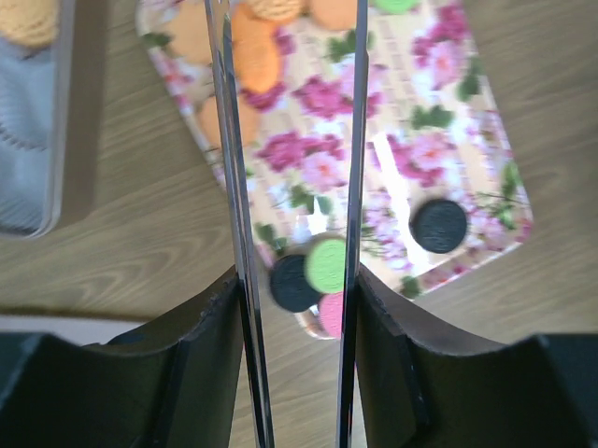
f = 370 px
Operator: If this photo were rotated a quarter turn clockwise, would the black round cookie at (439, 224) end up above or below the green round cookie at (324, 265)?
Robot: Below
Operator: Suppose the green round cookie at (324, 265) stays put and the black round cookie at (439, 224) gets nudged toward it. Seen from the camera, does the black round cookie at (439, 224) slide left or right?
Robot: Left
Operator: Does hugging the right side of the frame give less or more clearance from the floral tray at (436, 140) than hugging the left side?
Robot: Less
